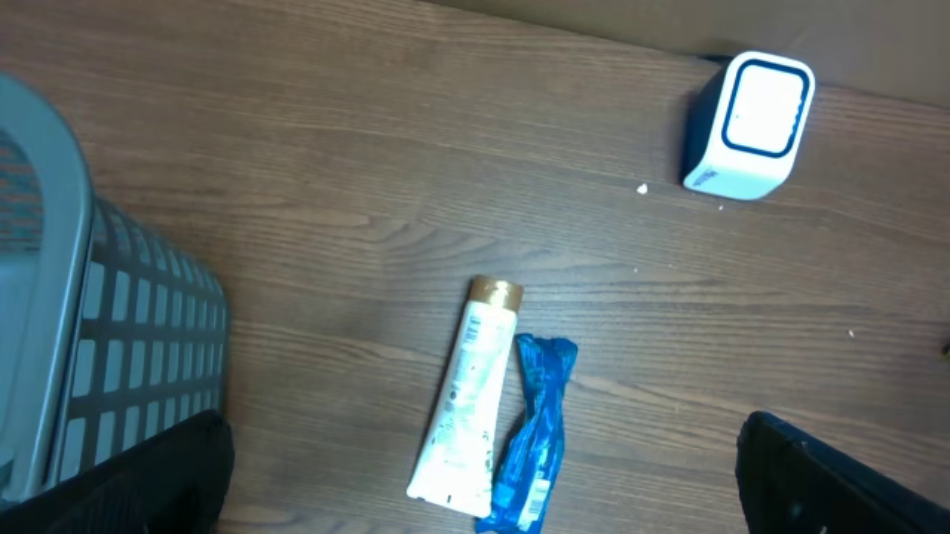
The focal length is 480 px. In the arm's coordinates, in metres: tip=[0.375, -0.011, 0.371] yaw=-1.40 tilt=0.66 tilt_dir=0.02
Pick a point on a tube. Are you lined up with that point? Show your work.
Tube: at (450, 482)
Spot straight below the gripper: (430, 377)
Error right in the picture ≈ 0.020 m
Error up in the picture ≈ -0.092 m
Picture right, in the arm's axes = (cos(yaw), sin(yaw)) = (cos(-1.40), sin(-1.40)) = (0.170, -0.985)
Picture up, in the arm's axes = (-sin(yaw), cos(yaw)) = (0.985, 0.170)
Move = error right · picture right + error up · picture up = 0.020 · (0.170, -0.985) + (-0.092) · (0.985, 0.170) = (-0.087, -0.035) m
New position = tip + move = (0.375, -0.011) + (-0.087, -0.035) = (0.288, -0.046) m
Distance to move = √((-0.087)² + (-0.035)²) = 0.094 m
Lined up (within 0.02 m)? 0.094 ≥ 0.02, so no
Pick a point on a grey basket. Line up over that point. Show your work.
Grey basket: at (113, 304)
Spot straight below the gripper: (430, 377)
Error right in the picture ≈ -0.166 m
Error up in the picture ≈ 0.042 m
Picture right, in the arm's axes = (cos(yaw), sin(yaw)) = (cos(-1.40), sin(-1.40)) = (0.170, -0.985)
Picture up, in the arm's axes = (-sin(yaw), cos(yaw)) = (0.985, 0.170)
Move = error right · picture right + error up · picture up = -0.166 · (0.170, -0.985) + 0.042 · (0.985, 0.170) = (0.013, 0.171) m
New position = tip + move = (0.375, -0.011) + (0.013, 0.171) = (0.388, 0.160) m
Distance to move = √(0.013² + 0.171²) = 0.171 m
Lined up already (within 0.02 m)? 0.171 ≥ 0.02, so no
